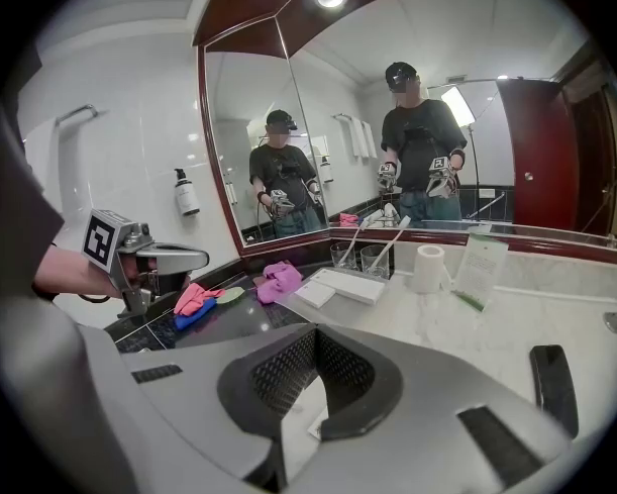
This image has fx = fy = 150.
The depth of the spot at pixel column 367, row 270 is 16 inches.
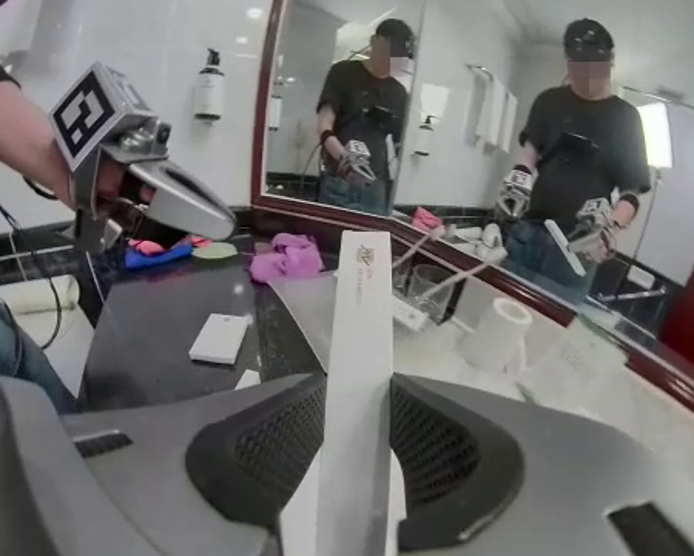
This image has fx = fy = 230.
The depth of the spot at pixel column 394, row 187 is 20 inches.
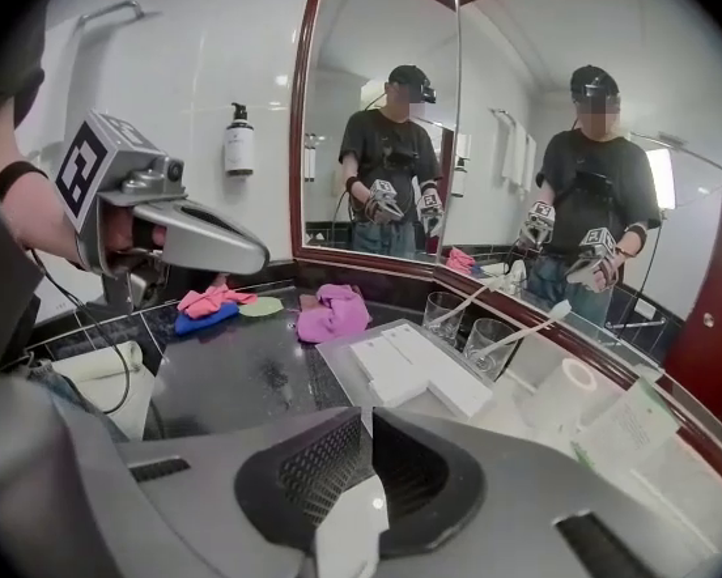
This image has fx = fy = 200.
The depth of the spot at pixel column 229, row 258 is 5 inches.
